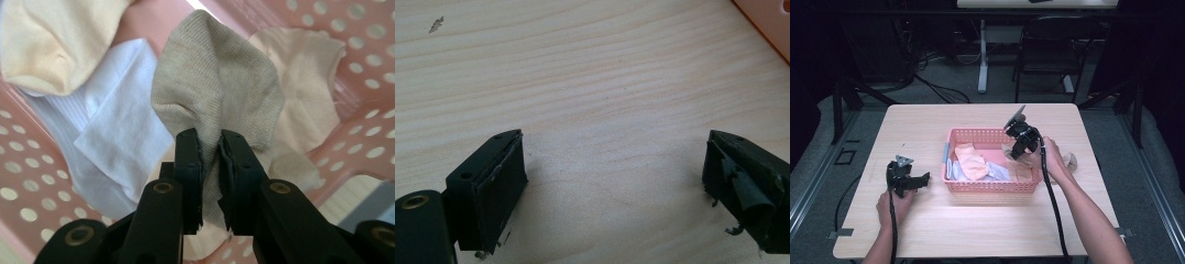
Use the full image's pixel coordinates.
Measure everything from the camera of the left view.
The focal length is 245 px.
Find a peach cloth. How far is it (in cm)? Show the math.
Pixel: (52, 41)
Opposite edges: (1, 47), (108, 47)
Size in the image = 108 - 1 = 107 px
Real size ~ 7.2 cm
Distance from the camera = focal length * real size / size in the image = 245 * 7.2 / 107 = 16.5 cm
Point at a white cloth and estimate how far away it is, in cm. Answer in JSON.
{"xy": [112, 128], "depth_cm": 16.3}
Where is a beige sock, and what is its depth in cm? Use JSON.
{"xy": [217, 84], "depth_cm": 10.5}
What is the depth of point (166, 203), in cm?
6.5
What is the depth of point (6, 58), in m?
0.16
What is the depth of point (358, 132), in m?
0.15
